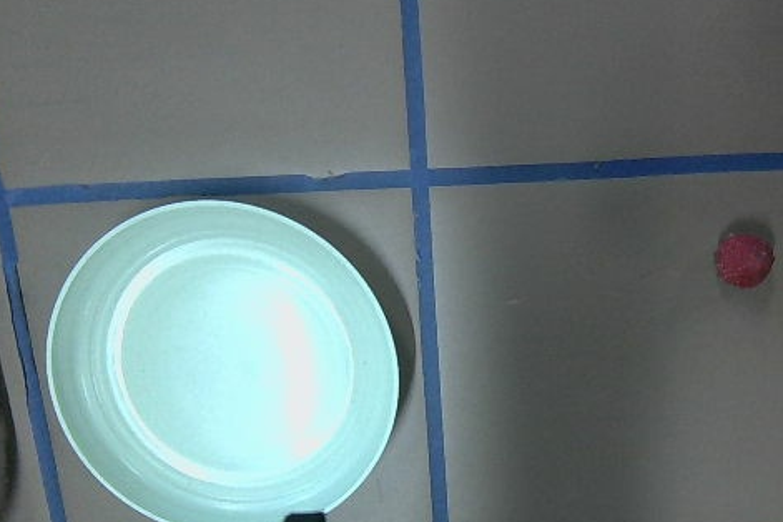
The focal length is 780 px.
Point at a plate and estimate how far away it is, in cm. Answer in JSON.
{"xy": [221, 359], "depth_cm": 46.0}
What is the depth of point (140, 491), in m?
0.466
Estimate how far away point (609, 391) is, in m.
0.474
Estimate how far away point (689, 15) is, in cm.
42.1
